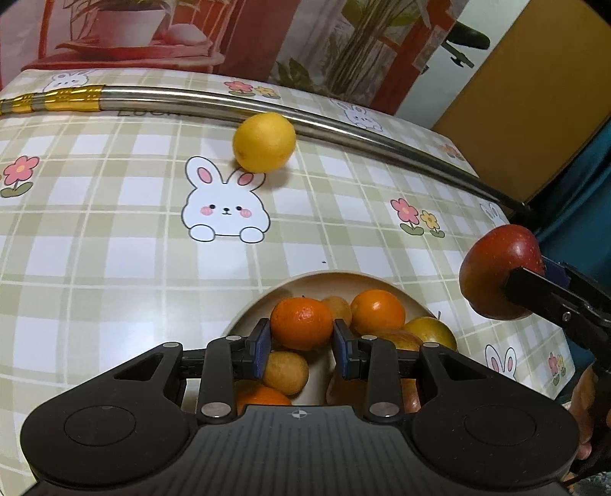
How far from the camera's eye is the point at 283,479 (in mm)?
41

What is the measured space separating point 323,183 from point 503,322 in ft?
0.92

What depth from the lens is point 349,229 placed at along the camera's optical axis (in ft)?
0.86

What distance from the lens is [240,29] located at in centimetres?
43.3

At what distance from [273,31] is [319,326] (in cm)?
60.3

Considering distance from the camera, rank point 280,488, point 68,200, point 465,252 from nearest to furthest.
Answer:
point 280,488, point 68,200, point 465,252

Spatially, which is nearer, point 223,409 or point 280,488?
point 280,488

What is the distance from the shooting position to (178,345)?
10.1 centimetres

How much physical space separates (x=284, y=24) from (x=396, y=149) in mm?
388

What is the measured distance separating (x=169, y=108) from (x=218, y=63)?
0.35 metres

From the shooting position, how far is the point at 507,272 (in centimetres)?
12.2

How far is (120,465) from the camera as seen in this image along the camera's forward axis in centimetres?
3.6

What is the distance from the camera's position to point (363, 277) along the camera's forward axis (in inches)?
7.81

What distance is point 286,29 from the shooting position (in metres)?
0.46

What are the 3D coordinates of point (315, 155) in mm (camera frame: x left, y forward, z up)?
(-17, 307, 116)

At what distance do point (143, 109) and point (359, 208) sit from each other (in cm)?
25.5

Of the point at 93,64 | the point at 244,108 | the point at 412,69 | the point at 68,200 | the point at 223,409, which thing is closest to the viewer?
the point at 223,409

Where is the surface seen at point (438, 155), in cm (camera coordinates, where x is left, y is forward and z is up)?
(-26.6, 47.6, 19.6)

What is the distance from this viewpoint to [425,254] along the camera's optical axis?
0.29m

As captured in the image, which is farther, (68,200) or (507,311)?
(68,200)

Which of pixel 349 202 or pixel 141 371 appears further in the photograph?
pixel 349 202

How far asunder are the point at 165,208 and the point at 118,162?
2.83 inches

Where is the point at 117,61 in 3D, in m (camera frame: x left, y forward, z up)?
(0.370, 0.382, 0.399)
